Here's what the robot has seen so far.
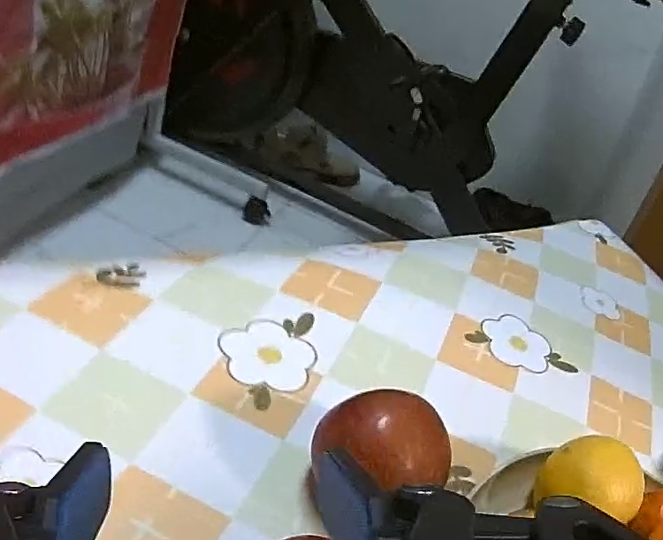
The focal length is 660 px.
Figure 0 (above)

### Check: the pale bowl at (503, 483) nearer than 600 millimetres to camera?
yes

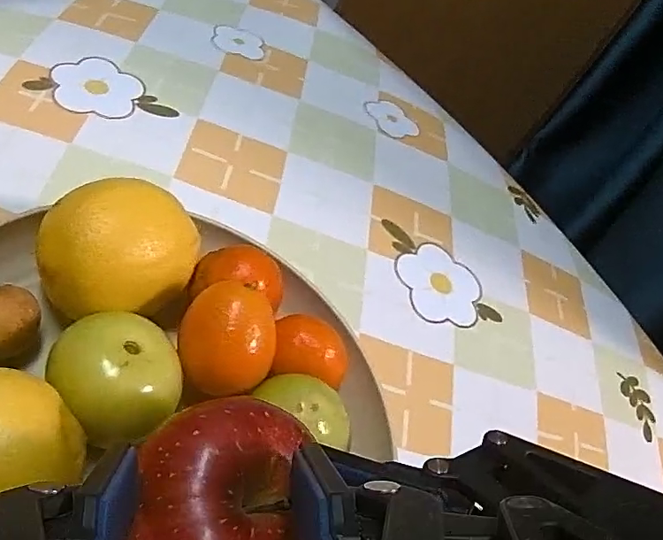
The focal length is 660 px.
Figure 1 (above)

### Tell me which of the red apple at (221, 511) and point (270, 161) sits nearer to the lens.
The red apple at (221, 511) and point (270, 161) differ in depth, and the closer of them is the red apple at (221, 511).

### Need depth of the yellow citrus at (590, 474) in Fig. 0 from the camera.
The distance from the camera to the yellow citrus at (590, 474) in Fig. 0 comes out to 293 millimetres.

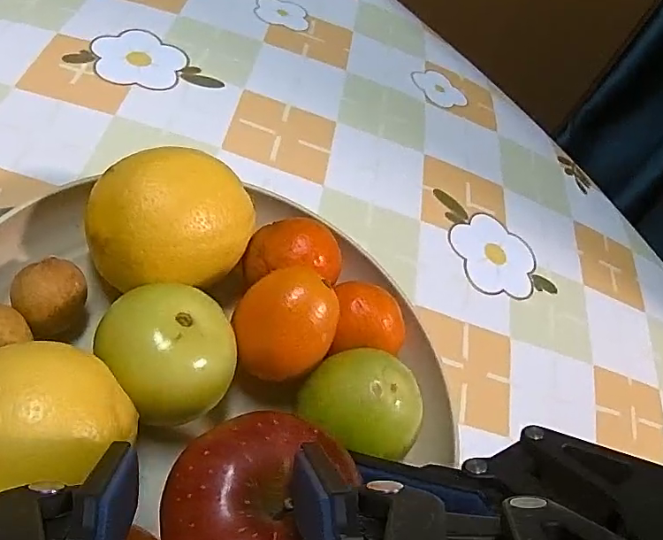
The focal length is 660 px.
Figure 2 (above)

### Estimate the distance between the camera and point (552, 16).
The estimated depth of point (552, 16) from the camera is 760 millimetres.

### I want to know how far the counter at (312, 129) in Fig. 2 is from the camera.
The range from the camera to the counter at (312, 129) in Fig. 2 is 356 millimetres.

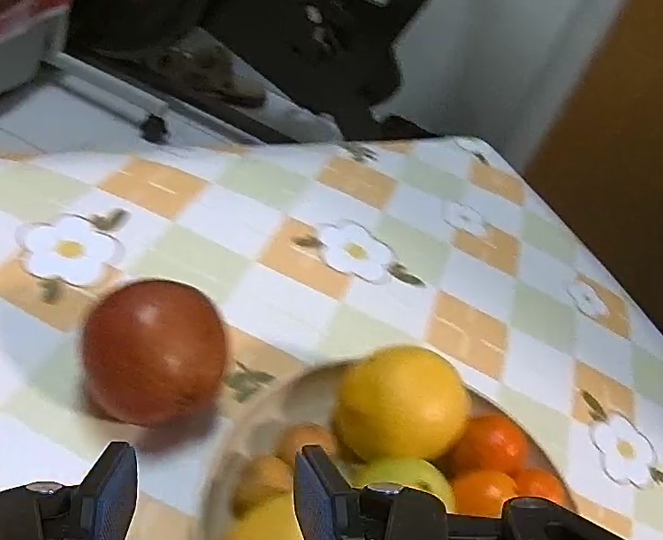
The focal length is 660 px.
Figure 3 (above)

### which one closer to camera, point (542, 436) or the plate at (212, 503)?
Of the two, point (542, 436) and the plate at (212, 503), the one nearest the camera is the plate at (212, 503).

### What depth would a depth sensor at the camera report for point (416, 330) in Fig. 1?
The estimated depth of point (416, 330) in Fig. 1 from the camera is 337 millimetres.

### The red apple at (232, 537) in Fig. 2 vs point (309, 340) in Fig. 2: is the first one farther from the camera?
no

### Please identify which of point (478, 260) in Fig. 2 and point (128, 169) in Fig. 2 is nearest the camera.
Looking at point (478, 260) in Fig. 2 and point (128, 169) in Fig. 2, the camera sits closer to point (128, 169) in Fig. 2.

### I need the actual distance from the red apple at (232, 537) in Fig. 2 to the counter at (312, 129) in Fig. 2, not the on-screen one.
The actual distance between the red apple at (232, 537) in Fig. 2 and the counter at (312, 129) in Fig. 2 is close to 254 millimetres.

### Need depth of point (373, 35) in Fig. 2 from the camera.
Looking through the camera, point (373, 35) in Fig. 2 is about 447 millimetres away.

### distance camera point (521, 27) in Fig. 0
The z-distance from the camera to point (521, 27) in Fig. 0 is 1061 millimetres.

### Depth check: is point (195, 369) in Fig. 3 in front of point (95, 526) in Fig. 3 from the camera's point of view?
no

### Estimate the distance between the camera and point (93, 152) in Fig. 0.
The distance from the camera to point (93, 152) in Fig. 0 is 1167 millimetres.

